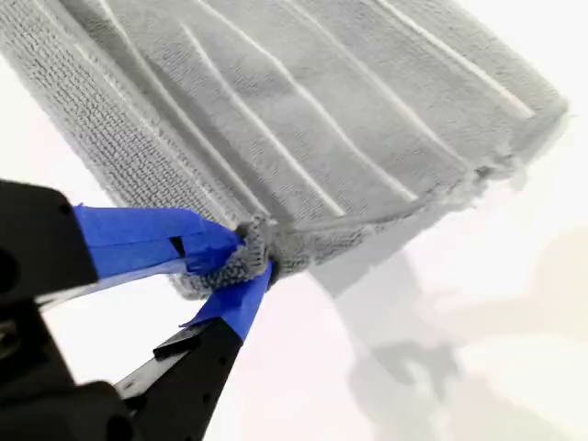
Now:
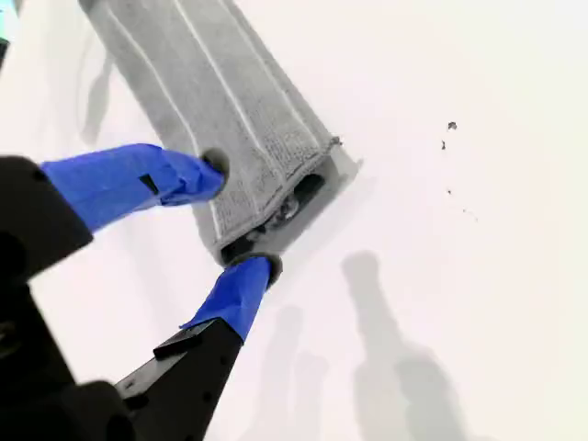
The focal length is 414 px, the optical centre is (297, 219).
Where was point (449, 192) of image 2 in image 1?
out of view
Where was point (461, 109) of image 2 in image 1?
out of view
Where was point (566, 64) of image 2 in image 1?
out of view
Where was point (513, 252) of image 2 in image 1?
out of view
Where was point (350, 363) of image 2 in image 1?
[565, 315]
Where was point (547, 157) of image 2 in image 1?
out of view
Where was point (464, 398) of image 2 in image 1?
out of view
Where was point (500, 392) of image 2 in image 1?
out of view
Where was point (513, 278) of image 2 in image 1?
out of view
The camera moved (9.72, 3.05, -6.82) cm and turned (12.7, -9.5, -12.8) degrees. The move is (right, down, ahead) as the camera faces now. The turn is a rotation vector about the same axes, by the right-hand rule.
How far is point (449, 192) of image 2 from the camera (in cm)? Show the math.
Match in image 1: out of view, so can't triangulate
Depth: about 18.4 cm
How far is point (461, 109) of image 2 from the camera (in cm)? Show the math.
Match in image 1: out of view, so can't triangulate
Depth: about 18.3 cm
